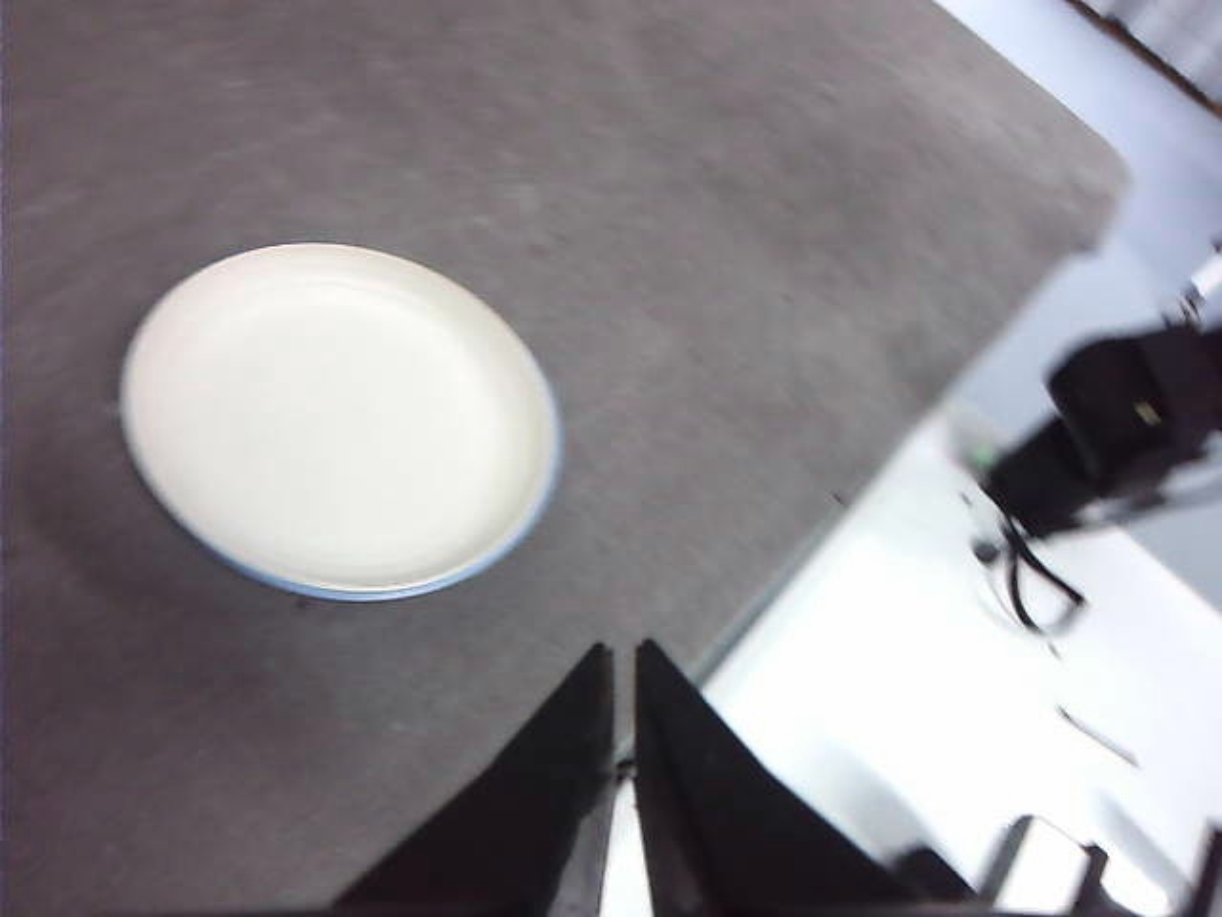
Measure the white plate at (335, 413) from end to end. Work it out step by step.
Real size ~ 21.7 cm
Edge pixels: (131, 347), (546, 496)
Apparent size = sqrt((546 - 131)**2 + (496 - 347)**2) = 441 px
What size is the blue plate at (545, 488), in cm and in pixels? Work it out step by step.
Real size ~ 21.8 cm
Edge pixels: (122, 368), (554, 476)
Apparent size = sqrt((554 - 122)**2 + (476 - 368)**2) = 445 px
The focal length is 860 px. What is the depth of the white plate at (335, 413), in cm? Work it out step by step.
Depth = focal length * real size / apparent size = 860 * 21.7 / 441 = 42.3 cm
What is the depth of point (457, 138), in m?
0.605
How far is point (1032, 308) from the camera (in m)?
0.722
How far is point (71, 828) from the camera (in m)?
0.337
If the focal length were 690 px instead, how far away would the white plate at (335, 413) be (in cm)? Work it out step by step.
Depth = focal length * real size / apparent size = 690 * 21.7 / 441 = 34.0 cm
